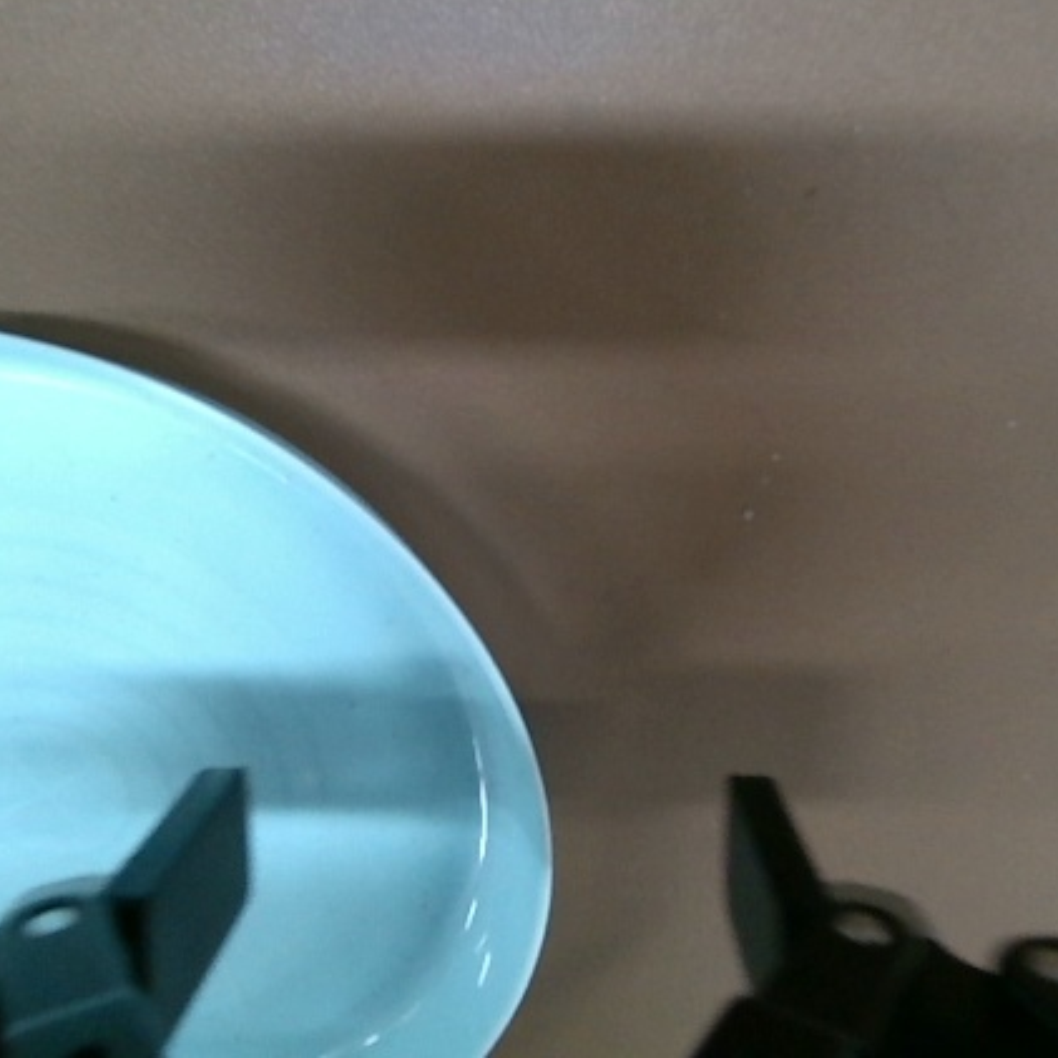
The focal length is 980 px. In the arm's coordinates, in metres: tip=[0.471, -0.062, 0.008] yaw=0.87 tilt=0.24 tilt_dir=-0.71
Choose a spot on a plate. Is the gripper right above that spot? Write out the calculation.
Plate: at (54, 586)
Where the gripper would land: (497, 787)
Gap right in the image ≈ -0.073 m
Gap up in the image ≈ 0.038 m
Image right, in the arm's axes = (cos(yaw), sin(yaw)) = (cos(0.87), sin(0.87)) = (0.645, 0.764)
Image up, in the arm's axes = (-sin(yaw), cos(yaw)) = (-0.764, 0.645)
Move = gap right × image right + gap up × image up = -0.073 × (0.645, 0.764) + 0.038 × (-0.764, 0.645) = (-0.076, -0.031) m
Goal = tip + move = (0.471, -0.062) + (-0.076, -0.031) = (0.395, -0.093) m
Distance to move = √((-0.076)² + (-0.031)²) = 0.082 m
Lined up (within 0.02 m)? 0.082 ≥ 0.02, so no
